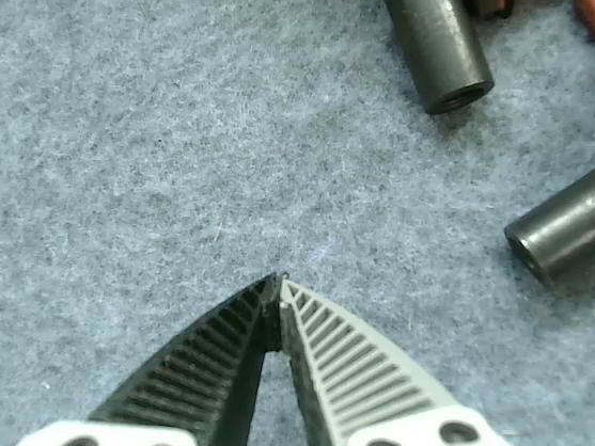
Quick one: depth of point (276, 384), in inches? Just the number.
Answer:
5.5
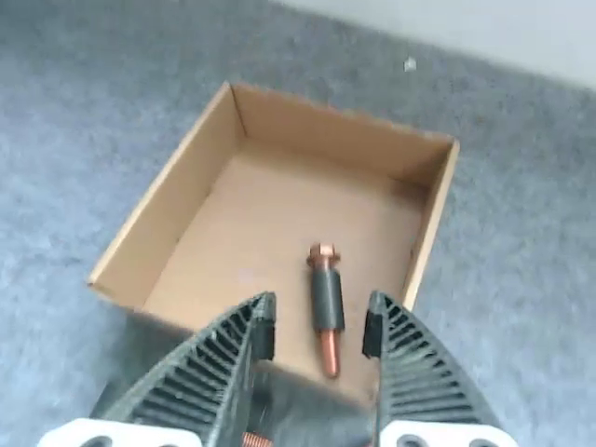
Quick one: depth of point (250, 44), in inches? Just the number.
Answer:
14.7
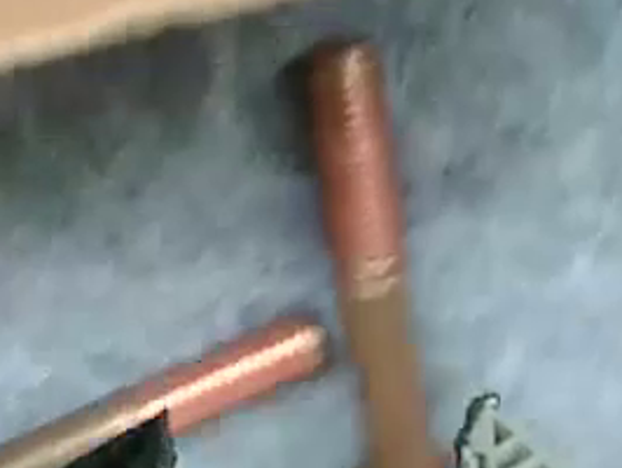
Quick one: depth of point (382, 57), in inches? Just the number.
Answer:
5.0
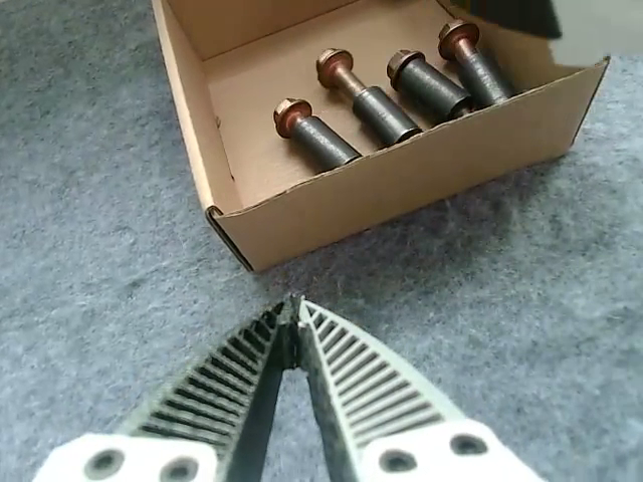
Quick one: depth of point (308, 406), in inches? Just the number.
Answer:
6.6
